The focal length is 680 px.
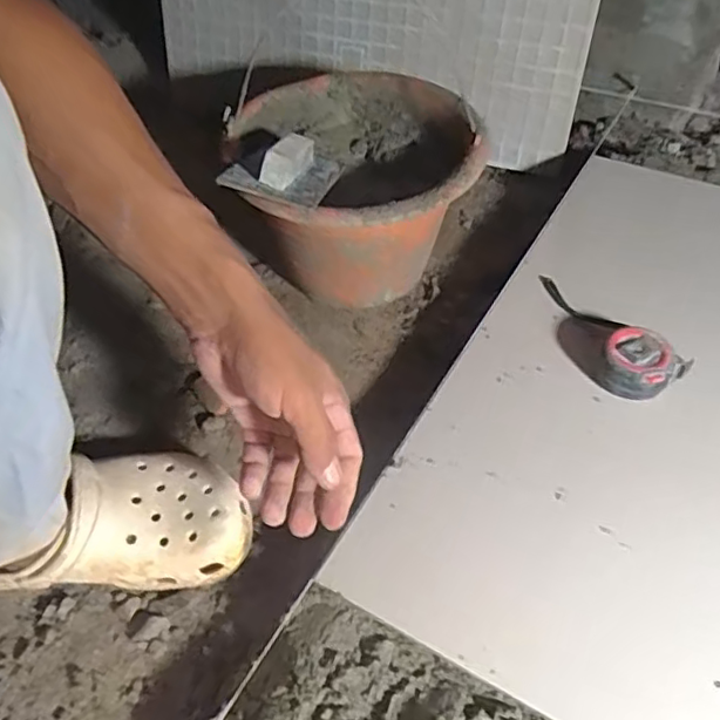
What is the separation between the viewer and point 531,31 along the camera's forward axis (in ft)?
2.642

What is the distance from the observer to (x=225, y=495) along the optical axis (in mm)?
531

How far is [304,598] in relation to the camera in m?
0.482

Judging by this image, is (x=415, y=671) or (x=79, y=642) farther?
(x=79, y=642)

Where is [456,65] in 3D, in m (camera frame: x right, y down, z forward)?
(0.122, -0.372, 0.851)

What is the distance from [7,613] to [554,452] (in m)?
0.454

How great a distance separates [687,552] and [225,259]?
0.375 m

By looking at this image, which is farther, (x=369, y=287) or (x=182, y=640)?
(x=369, y=287)

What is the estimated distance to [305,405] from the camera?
396mm

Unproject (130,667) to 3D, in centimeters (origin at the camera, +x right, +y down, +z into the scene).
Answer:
(-16.9, 22.6, 49.7)

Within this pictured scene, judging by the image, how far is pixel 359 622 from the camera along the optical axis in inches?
18.47

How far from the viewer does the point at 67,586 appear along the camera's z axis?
0.543 m

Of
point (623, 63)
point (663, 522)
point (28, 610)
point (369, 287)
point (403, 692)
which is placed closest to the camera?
point (403, 692)

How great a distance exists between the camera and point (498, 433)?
555 mm

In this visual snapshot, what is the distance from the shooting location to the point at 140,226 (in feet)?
1.288

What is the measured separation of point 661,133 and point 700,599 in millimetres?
642

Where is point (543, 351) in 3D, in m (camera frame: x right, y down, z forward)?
(0.163, -0.008, 0.601)

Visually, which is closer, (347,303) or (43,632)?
(43,632)

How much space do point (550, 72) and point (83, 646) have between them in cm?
77.7

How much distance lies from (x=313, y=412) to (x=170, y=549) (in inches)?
7.68

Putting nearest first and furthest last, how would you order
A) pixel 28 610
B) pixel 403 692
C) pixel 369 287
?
pixel 403 692, pixel 28 610, pixel 369 287

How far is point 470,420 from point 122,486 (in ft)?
0.939

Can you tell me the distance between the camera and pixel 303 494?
44.7 centimetres
